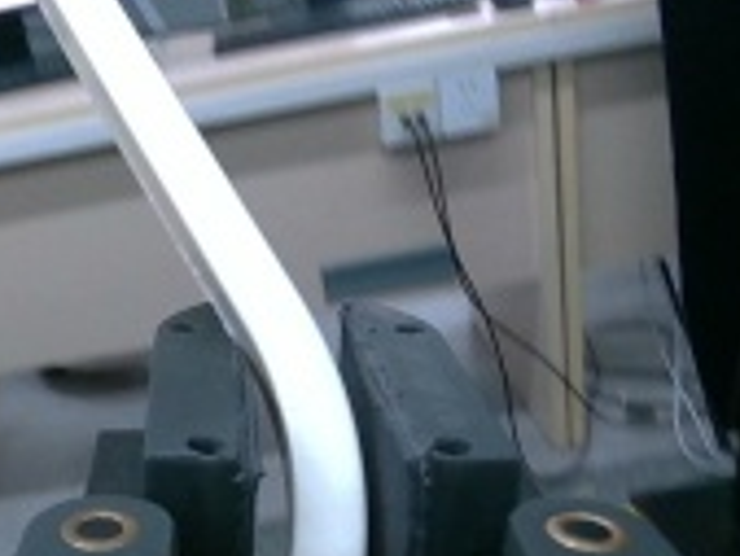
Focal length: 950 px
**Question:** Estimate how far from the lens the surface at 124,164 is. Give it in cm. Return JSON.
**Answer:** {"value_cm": 137.4}

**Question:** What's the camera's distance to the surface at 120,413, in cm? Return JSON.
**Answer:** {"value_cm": 193.6}

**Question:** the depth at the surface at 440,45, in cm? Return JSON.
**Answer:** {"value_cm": 137.8}

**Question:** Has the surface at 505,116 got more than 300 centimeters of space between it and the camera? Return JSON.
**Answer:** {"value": false}

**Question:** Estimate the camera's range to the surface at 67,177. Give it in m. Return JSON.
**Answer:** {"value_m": 1.365}

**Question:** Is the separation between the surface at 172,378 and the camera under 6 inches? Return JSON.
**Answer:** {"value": true}

